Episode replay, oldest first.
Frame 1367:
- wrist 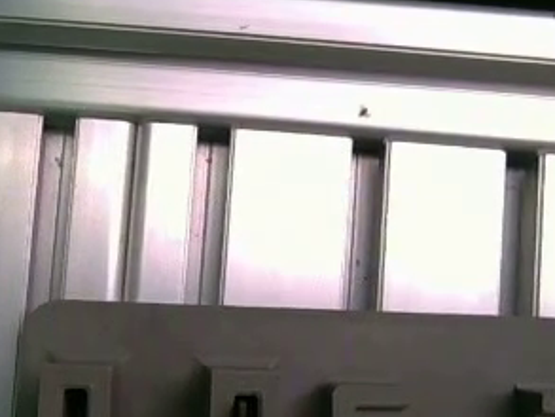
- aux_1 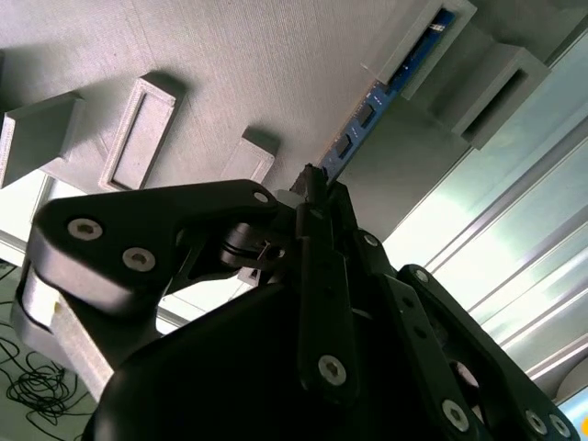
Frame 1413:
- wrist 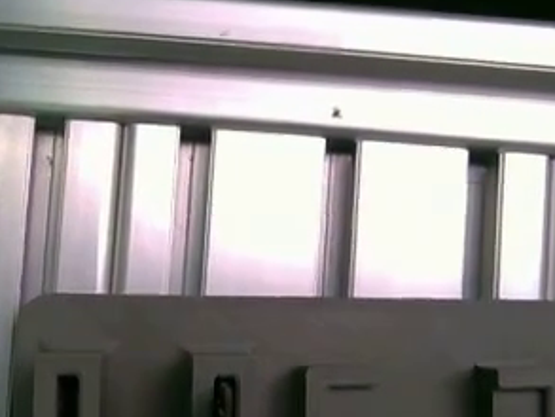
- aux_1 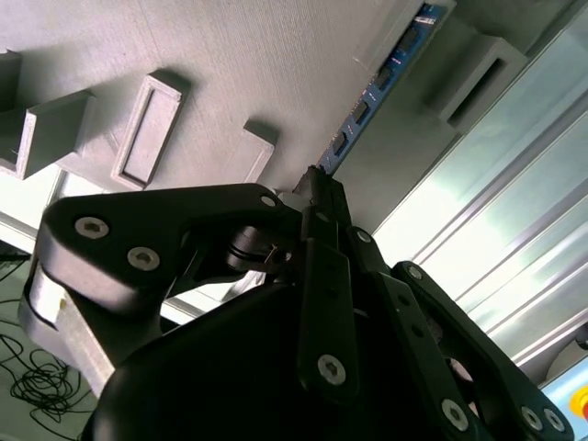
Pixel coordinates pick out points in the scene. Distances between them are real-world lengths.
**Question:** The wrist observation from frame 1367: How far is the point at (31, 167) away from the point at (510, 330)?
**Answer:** ~12.3 cm

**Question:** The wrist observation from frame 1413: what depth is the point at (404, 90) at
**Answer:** ~21.4 cm

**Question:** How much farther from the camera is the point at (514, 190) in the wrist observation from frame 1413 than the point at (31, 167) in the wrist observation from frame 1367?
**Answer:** 3.7 cm

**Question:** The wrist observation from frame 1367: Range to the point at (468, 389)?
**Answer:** ~18.5 cm

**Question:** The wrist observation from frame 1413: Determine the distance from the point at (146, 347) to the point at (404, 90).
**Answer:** ~9.8 cm

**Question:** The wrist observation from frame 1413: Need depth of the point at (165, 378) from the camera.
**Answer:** ~18.6 cm

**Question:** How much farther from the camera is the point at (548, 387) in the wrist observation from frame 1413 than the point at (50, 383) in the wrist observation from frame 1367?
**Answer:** 4.1 cm

